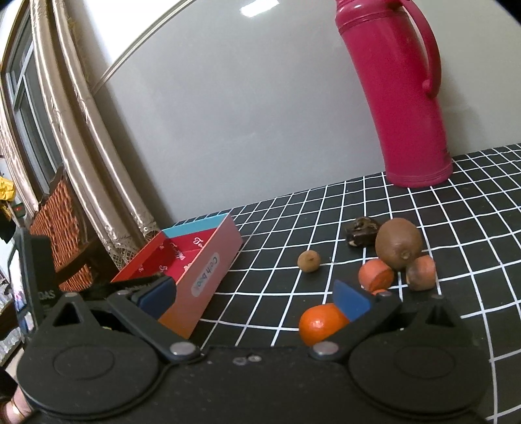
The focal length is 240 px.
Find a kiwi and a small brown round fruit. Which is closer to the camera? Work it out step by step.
Kiwi: pixel (398, 243), depth: about 19.8 cm
Small brown round fruit: pixel (308, 260), depth: about 27.0 cm
Compare the depths: 19.8 < 27.0
Answer: kiwi
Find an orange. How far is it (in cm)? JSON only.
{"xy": [321, 323], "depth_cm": 16.7}
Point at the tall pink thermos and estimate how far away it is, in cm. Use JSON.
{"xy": [397, 95], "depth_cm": 27.4}
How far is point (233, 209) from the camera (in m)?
0.588
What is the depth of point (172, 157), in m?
0.648
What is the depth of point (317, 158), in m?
0.495
